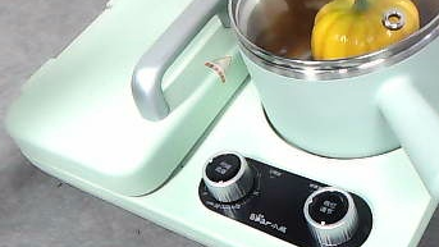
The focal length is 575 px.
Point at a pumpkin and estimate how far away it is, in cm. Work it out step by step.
Pixel: (357, 23)
Edges: (309, 39), (412, 1)
Apparent span = √((412 - 309)² + (39 - 1)²) = 110 px
Actual span ≈ 8.2 cm
Depth = focal length × actual span / apparent span = 575 × 8.2 / 110 = 42.9 cm
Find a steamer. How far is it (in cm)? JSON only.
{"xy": [357, 105], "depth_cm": 36.5}
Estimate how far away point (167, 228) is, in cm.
43.8
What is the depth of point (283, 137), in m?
0.434
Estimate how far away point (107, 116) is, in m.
0.448
